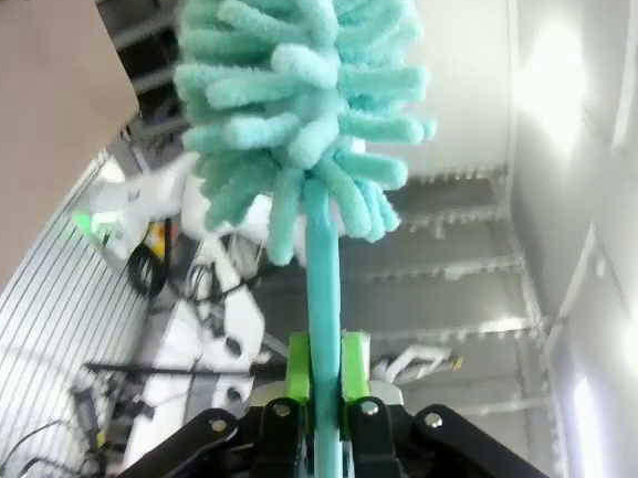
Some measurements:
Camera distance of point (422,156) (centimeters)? ~375 cm
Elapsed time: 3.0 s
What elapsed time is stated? 3.0 seconds
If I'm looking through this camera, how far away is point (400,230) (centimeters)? ~354 cm
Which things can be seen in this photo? A fluffy duster, gripper fingers, cables, white robotic equipment and grey metal framework.
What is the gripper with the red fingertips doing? The fingertips are bright green rather than red, and they are holding the handle of a teal duster.
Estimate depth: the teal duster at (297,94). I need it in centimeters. ~12 cm
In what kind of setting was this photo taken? It appears to be an indoor workspace with robotic equipment, cables and metal shelving or framework.
